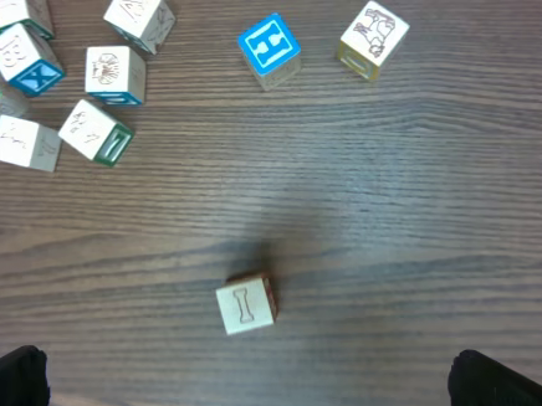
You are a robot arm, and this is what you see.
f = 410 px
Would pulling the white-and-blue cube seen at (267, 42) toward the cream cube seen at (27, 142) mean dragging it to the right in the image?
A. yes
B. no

B

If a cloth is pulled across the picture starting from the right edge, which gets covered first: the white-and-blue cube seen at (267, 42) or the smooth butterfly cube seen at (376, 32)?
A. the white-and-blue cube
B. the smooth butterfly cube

B

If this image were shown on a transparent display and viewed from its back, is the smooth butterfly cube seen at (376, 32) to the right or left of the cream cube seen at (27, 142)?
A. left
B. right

A

